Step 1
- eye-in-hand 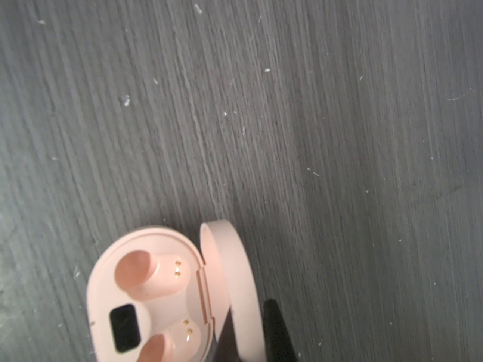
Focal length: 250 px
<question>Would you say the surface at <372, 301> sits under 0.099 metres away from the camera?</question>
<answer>no</answer>
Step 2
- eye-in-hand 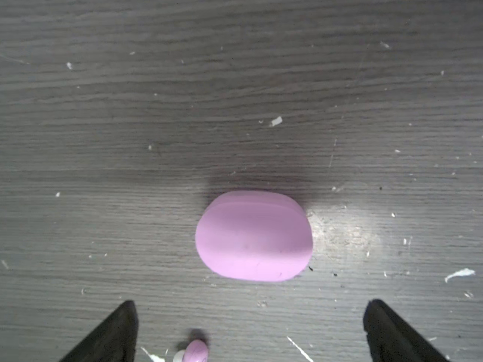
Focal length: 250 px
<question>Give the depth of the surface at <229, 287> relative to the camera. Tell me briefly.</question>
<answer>Around 0.165 metres.</answer>
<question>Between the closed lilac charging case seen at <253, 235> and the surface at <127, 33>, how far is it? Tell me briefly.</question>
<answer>~0.116 metres</answer>
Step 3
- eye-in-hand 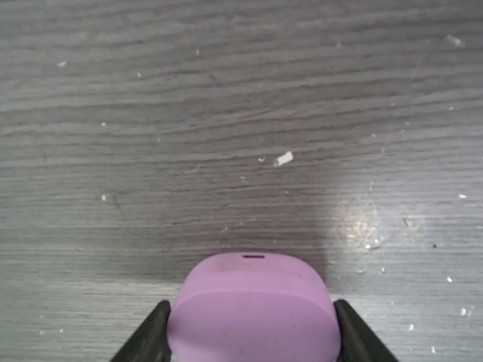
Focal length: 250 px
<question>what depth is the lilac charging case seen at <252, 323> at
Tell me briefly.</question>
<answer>0.080 metres, roughly.</answer>
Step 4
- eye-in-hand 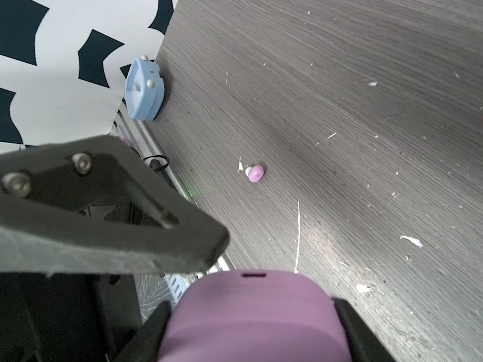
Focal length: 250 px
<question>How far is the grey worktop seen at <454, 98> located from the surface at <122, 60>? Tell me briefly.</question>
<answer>I get 0.577 metres.</answer>
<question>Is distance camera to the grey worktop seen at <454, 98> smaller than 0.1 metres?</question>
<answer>no</answer>
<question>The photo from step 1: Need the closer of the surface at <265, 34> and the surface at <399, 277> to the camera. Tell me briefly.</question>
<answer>It's the surface at <265, 34>.</answer>
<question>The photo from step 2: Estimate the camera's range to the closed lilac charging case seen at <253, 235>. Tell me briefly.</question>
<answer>It's 0.122 metres away.</answer>
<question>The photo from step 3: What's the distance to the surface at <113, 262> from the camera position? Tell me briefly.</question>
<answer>Approximately 0.115 metres.</answer>
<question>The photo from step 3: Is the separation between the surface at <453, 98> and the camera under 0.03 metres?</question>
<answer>no</answer>
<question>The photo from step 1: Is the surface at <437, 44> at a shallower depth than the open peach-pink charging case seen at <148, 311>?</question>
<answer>no</answer>
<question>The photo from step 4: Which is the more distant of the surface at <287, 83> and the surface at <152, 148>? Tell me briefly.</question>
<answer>The surface at <152, 148> is the farther one.</answer>
